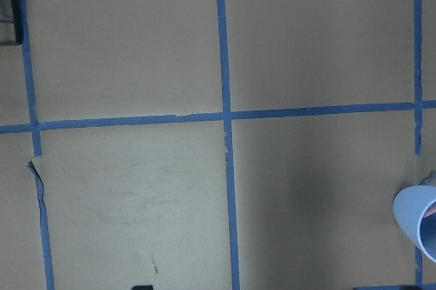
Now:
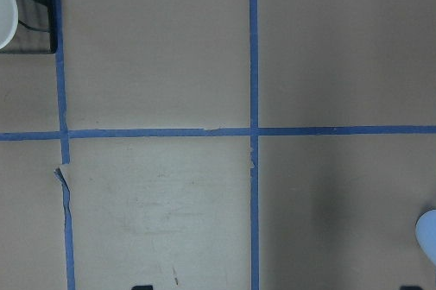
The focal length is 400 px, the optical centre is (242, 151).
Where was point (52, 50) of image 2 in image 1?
[17, 41]
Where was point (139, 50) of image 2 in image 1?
[107, 38]
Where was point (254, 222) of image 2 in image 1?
[231, 207]
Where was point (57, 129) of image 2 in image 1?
[27, 121]
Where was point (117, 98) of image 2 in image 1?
[87, 88]
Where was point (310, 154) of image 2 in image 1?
[284, 136]
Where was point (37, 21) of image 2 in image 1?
[1, 12]
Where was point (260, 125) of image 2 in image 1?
[233, 109]
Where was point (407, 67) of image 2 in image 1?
[377, 45]
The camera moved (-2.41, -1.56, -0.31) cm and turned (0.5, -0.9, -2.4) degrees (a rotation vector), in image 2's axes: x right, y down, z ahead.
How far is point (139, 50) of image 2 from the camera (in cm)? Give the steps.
Same point in image 1: (107, 38)
Lens distortion: small
Without the rotation = (107, 38) rotated by (-0.5, 0.9, 2.4) degrees = (119, 37)
Disparity in x = 119 - 139 = -20 px
Pixels from centre = 119 - 242 = -123 px
Depth = (focal length × move right - pixels from centre × move ahead) / disparity = (400 × (-2.41) - (-123) × (-0.31)) / (-20) = (-964 - 38.13) / (-20) = -1002.13 / (-20) = 50.1 cm
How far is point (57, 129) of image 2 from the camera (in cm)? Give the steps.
Same point in image 1: (27, 121)
Lens distortion: small
Without the rotation = (27, 121) rotated by (-0.5, 0.9, 2.4) degrees = (37, 116)
Disparity in x = 37 - 57 = -20 px
Pixels from centre = 37 - 242 = -205 px
Depth = (focal length × move right - pixels from centre × move ahead) / disparity = (400 × (-2.41) - (-205) × (-0.31)) / (-20) = (-964 - 63.55) / (-20) = -1027.55 / (-20) = 51.4 cm
